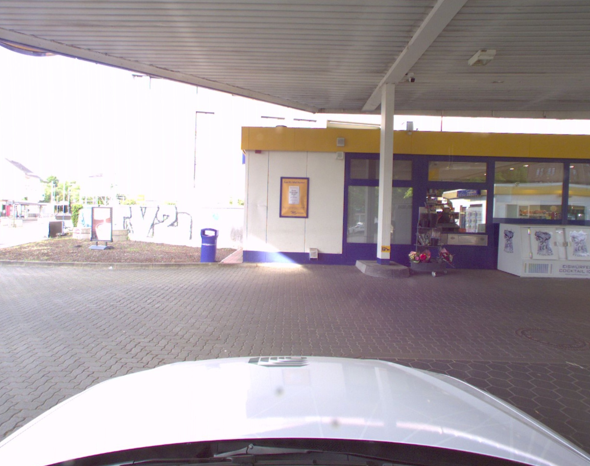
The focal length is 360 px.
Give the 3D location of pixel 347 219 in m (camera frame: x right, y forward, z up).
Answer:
(1.37, 9.52, 0.35)

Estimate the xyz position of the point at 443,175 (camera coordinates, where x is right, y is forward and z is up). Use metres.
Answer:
(5.38, 13.33, 2.08)

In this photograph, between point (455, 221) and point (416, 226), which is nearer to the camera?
point (416, 226)

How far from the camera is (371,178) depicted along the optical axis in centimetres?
953

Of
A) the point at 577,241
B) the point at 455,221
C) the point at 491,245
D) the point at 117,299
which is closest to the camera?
the point at 117,299

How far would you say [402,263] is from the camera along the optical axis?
951 cm

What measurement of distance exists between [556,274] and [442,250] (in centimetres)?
262

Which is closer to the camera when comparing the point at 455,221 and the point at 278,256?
the point at 278,256

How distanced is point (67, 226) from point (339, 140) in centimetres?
2071

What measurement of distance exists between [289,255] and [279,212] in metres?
1.14

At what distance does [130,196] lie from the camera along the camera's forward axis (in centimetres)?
3743

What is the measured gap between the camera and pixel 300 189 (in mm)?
9343

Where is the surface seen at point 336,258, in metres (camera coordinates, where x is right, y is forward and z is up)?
(1.07, 9.47, -0.64)

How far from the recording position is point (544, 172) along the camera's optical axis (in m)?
12.1

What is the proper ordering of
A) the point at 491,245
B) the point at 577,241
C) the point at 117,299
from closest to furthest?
1. the point at 117,299
2. the point at 577,241
3. the point at 491,245

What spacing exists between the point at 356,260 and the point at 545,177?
8661 millimetres

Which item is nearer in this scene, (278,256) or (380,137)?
(380,137)

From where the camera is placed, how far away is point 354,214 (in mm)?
9511

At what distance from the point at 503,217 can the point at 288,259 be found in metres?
5.68

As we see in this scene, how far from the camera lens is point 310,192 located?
30.7 feet

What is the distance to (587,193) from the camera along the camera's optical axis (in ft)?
46.7

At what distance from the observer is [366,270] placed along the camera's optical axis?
833 cm

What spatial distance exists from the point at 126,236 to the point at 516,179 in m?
17.9
